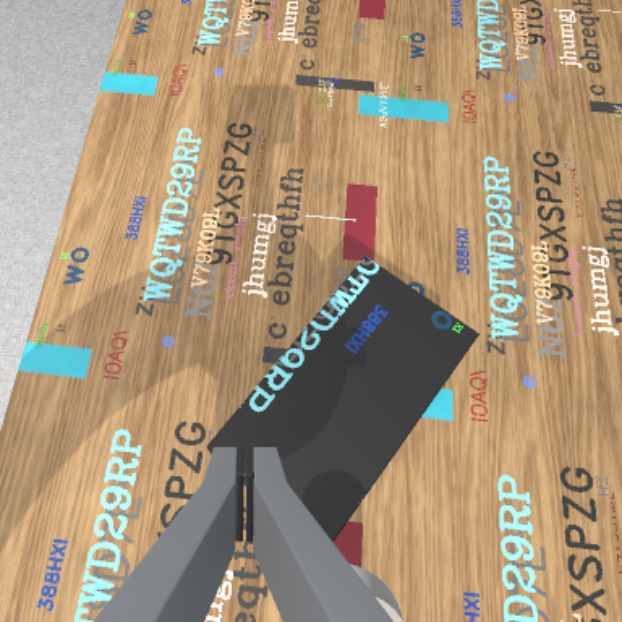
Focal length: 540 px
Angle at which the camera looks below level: 68 degrees
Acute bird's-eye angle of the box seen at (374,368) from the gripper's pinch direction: 51 degrees
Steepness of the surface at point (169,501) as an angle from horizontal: 0 degrees
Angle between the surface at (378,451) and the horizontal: 0 degrees
